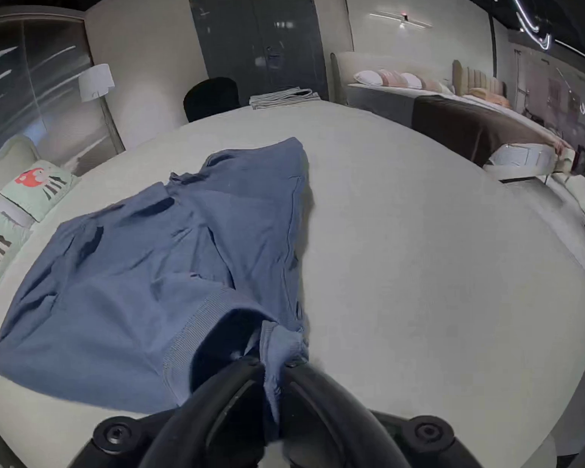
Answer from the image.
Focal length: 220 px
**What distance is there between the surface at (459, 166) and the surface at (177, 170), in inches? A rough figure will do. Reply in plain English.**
Between the surface at (459, 166) and the surface at (177, 170), the distance is 21 in.

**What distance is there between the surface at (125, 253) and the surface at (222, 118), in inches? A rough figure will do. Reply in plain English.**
Between the surface at (125, 253) and the surface at (222, 118), the distance is 35 in.

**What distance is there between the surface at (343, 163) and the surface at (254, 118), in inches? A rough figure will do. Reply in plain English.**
Between the surface at (343, 163) and the surface at (254, 118), the distance is 21 in.

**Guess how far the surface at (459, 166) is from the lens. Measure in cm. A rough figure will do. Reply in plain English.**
The range from the camera to the surface at (459, 166) is 29 cm.

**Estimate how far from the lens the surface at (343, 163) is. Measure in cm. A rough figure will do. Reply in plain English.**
The surface at (343, 163) has a depth from the camera of 30 cm.

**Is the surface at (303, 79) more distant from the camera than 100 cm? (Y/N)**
Y

